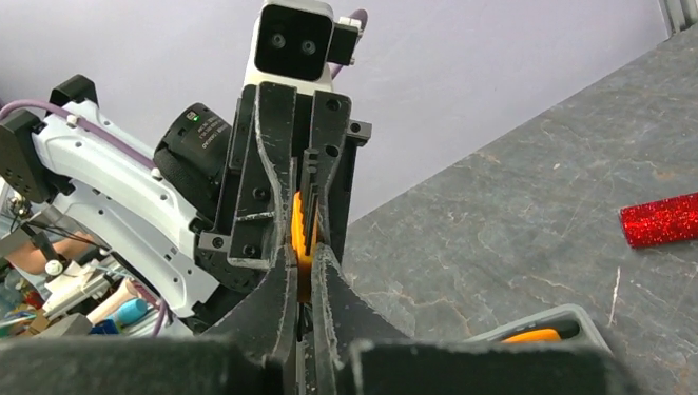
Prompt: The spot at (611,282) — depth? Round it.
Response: 44 cm or so.

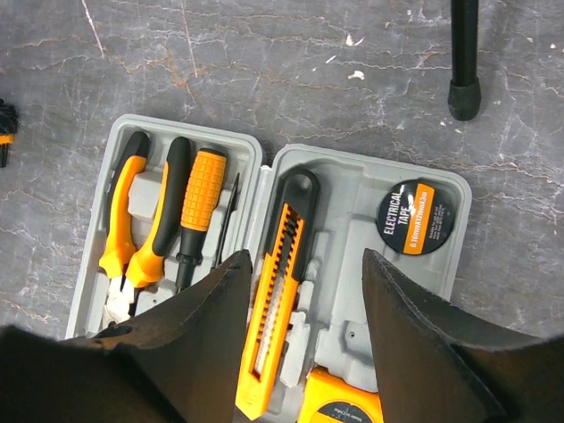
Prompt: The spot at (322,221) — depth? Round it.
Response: 26 cm or so.

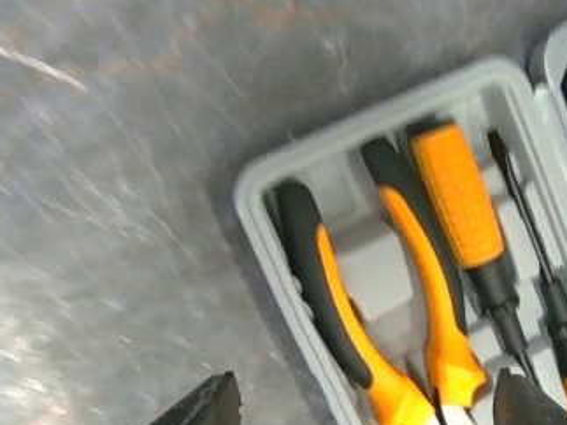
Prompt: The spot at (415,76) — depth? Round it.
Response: 30 cm or so.

